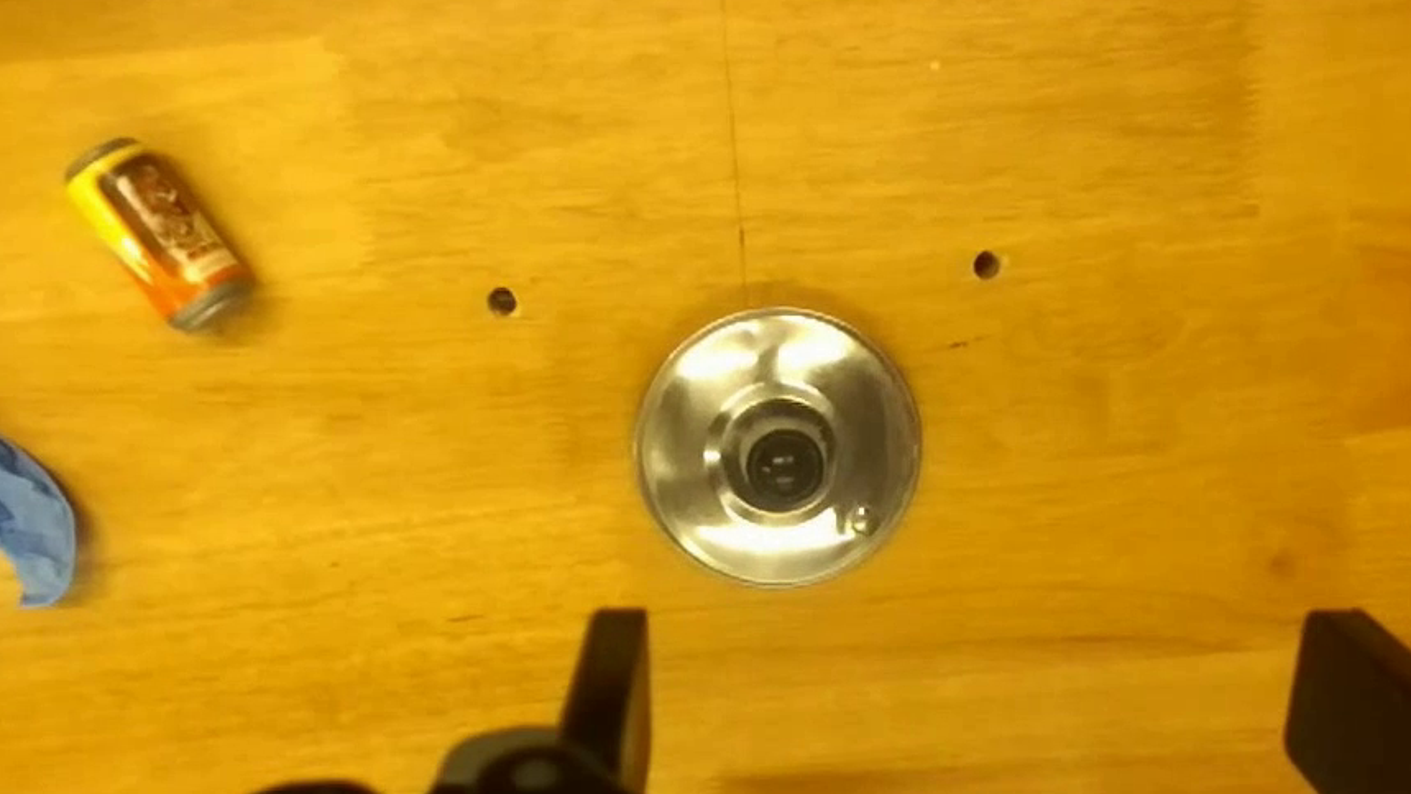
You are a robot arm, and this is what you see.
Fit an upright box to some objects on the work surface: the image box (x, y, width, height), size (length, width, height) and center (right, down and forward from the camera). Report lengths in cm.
- yellow orange battery: [66, 138, 187, 192]; [5.8, 2.7, 2.6]; [-16.5, -5.0, 38.9] cm
- round silver metal object: [634, 307, 288, 280]; [9.0, 9.0, 2.4]; [2.4, 1.7, 39.8] cm

